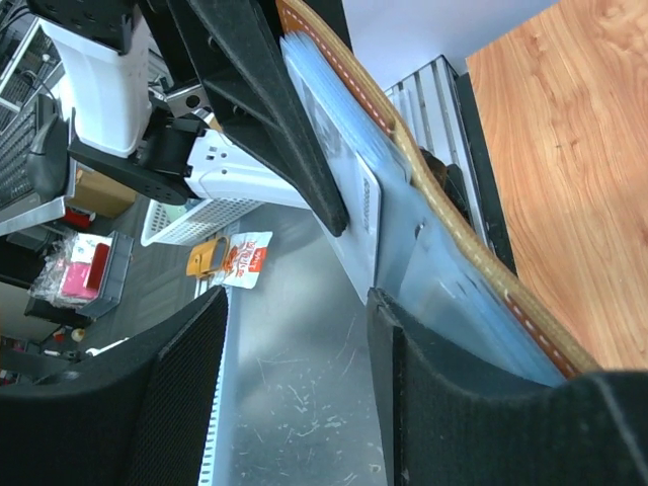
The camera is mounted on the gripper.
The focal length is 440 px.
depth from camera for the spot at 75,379 Depth: 7.1 centimeters.
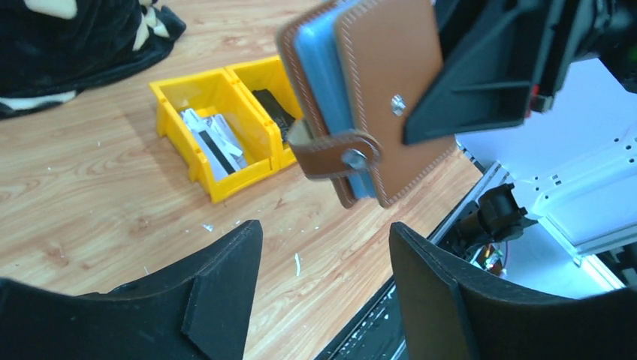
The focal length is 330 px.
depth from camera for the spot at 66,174 Depth: 40.6 centimeters.
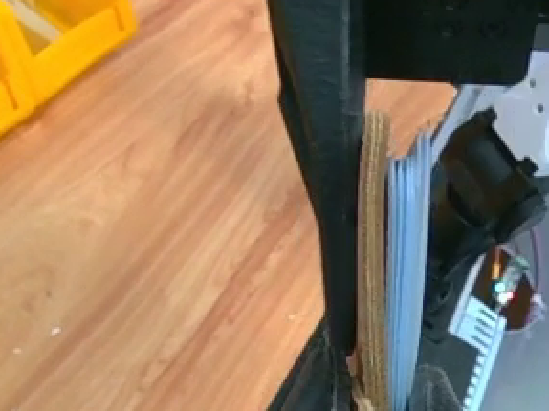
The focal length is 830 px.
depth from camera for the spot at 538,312 Depth: 70.5 centimeters.
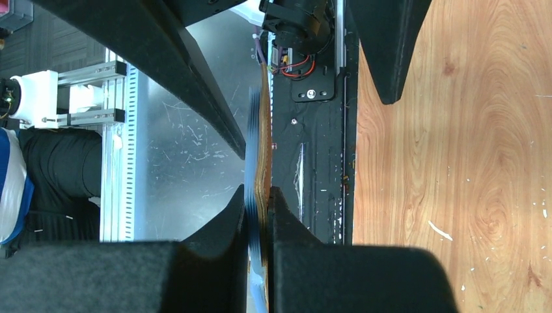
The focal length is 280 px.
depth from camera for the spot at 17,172 Depth: 76.9 centimeters.
